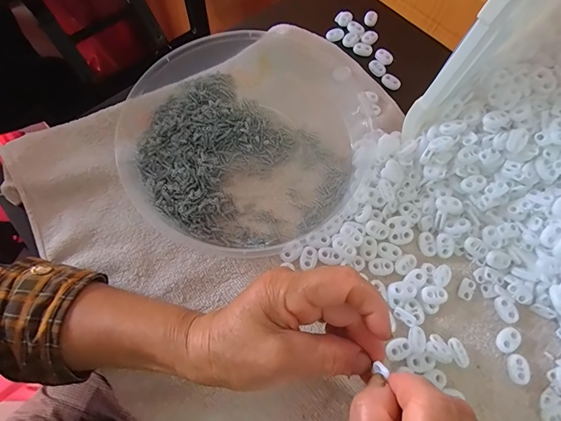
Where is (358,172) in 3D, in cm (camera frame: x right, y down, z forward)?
(7.6, -3.7, 33.5)

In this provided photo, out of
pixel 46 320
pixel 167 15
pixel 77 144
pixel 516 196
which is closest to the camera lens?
pixel 46 320

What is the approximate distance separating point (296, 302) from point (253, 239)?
12.4cm

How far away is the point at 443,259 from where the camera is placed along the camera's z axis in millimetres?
312

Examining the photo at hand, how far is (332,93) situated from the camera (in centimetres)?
37.9

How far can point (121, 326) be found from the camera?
21.5 centimetres

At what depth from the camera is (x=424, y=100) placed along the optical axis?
307 mm

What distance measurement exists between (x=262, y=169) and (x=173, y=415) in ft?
0.722

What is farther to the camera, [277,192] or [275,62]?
[275,62]

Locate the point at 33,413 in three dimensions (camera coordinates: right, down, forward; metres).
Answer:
(-0.288, 0.237, 0.391)

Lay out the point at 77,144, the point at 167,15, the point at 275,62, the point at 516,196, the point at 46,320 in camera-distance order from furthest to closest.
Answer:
the point at 167,15 → the point at 275,62 → the point at 77,144 → the point at 516,196 → the point at 46,320

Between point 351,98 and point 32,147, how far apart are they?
326 mm

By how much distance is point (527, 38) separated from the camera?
29.7cm

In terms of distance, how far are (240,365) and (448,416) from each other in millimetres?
103

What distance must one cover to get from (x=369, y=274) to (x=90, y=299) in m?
0.221

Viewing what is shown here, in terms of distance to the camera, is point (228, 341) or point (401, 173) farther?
point (401, 173)

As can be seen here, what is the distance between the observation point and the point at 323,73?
0.390 m

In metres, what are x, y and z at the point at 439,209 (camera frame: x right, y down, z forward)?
(0.144, -0.001, 0.313)

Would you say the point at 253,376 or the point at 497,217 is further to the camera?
the point at 497,217

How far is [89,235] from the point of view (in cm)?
30.4

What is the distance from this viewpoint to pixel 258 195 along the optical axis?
330 millimetres

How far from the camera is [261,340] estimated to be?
187mm

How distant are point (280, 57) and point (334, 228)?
0.676 feet
